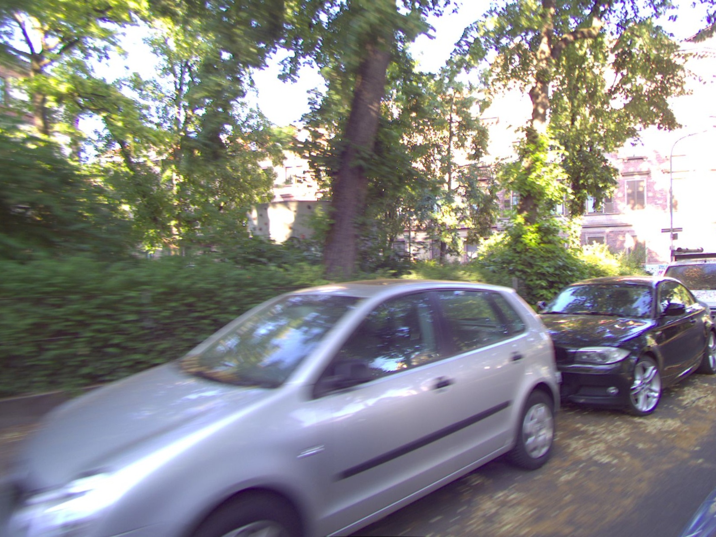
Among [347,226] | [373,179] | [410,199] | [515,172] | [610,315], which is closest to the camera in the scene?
[610,315]

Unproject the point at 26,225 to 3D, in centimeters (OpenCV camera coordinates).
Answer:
(-404, -50, 559)

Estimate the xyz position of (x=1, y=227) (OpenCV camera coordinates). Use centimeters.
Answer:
(-416, -46, 535)

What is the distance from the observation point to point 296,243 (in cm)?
888

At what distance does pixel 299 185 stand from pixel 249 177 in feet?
56.5

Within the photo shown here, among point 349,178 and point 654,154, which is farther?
point 654,154

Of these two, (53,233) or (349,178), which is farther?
(349,178)

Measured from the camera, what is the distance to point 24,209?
246 inches

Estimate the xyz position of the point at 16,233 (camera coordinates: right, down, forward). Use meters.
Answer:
(-3.98, -0.40, 5.35)

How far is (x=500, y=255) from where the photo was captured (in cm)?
1050

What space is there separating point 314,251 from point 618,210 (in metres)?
32.1

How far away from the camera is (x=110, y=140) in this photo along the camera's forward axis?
6.80m

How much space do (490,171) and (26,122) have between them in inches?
820

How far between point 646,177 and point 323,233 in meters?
34.0

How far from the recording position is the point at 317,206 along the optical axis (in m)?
9.47

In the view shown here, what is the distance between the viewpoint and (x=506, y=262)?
33.9 ft

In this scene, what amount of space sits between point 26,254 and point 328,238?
394 centimetres

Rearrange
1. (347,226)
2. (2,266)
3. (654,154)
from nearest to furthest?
(2,266) < (347,226) < (654,154)

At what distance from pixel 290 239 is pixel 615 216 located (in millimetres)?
32094

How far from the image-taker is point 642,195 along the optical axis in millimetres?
32271

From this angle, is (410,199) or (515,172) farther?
(410,199)

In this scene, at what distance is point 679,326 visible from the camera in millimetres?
5128

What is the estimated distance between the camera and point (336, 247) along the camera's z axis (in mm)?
7196
